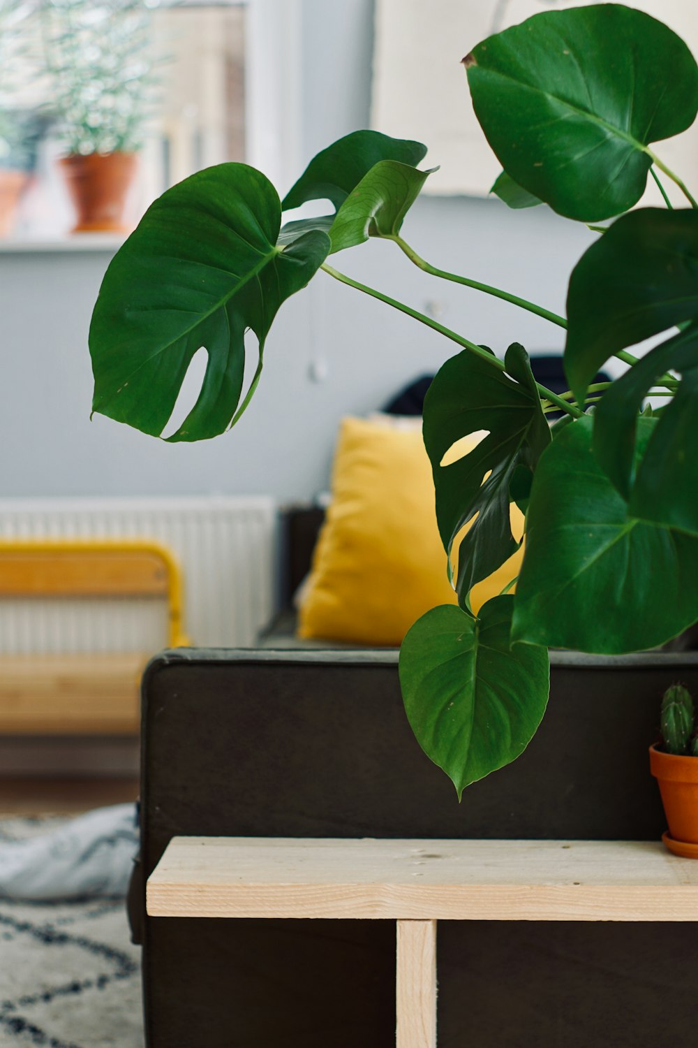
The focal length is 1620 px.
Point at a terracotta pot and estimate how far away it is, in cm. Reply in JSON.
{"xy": [100, 188], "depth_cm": 366.8}
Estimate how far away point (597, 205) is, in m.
1.178
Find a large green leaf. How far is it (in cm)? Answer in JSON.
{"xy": [195, 300], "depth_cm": 127.2}
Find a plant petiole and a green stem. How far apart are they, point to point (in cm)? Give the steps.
Plant petiole: pixel (450, 335), depth ≈ 128.9 cm
Green stem: pixel (505, 295), depth ≈ 122.5 cm
Offset across the image ≈ 4.3 cm
Depth offset = 128.9 - 122.5 = 6.4 cm
Straight-line distance = √(offset across the image² + depth offset²) = √(4.3² + 6.4²) = 7.7 cm
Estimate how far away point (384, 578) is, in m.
2.945
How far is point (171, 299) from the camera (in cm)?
126.0
